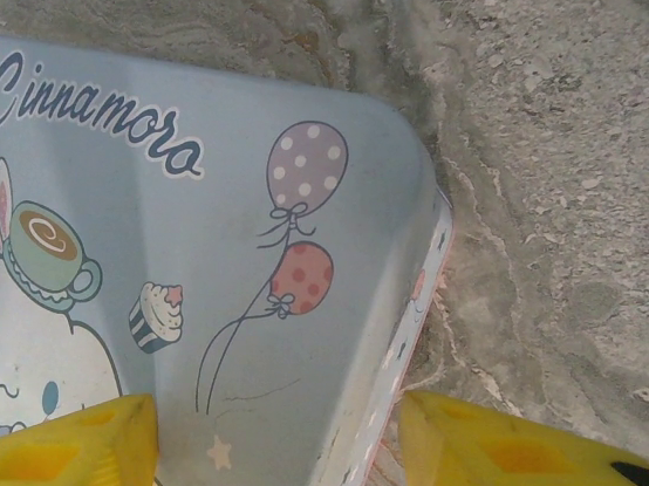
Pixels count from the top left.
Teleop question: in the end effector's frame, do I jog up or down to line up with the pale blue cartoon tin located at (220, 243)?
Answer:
Move up.
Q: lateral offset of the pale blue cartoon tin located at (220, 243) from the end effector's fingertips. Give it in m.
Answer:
Something like 0.012 metres left.
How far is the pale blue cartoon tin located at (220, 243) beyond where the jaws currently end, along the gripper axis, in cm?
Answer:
Roughly 1.1 centimetres.
